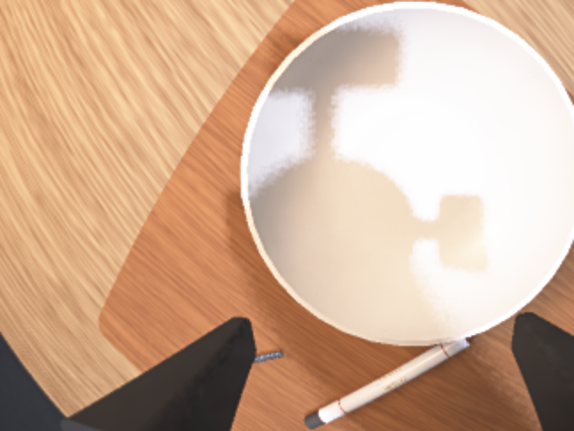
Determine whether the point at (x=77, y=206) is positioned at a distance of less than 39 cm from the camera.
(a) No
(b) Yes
(b) Yes
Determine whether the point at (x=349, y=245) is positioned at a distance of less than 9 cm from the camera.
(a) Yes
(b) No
(b) No
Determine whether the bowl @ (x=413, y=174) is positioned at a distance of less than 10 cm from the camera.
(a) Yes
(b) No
(b) No
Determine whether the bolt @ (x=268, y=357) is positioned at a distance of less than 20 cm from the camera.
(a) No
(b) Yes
(a) No
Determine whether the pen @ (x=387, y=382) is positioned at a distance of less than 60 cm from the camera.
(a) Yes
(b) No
(a) Yes
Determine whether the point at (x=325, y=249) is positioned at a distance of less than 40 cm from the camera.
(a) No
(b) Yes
(b) Yes
